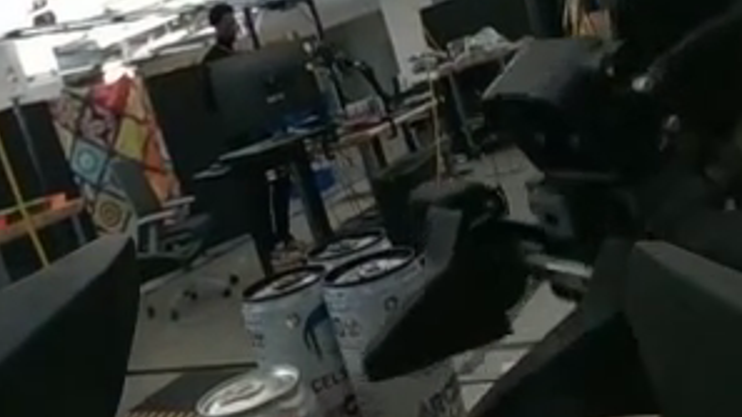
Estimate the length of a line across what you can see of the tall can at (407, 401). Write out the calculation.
Real size ≈ 5.4 cm
Endpoints: (363, 416), (459, 386)
Size in pixels = √((459 - 363)² + (416 - 386)²) = 101 px
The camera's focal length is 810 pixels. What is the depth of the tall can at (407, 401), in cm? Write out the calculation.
Depth = focal length × real size / size in pixels = 810 × 5.4 / 101 = 43.3 cm
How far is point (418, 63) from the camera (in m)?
5.554
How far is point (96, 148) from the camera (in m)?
5.581
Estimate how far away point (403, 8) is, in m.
5.563
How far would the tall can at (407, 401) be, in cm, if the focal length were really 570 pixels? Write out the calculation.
Depth = focal length × real size / size in pixels = 570 × 5.4 / 101 = 30.5 cm
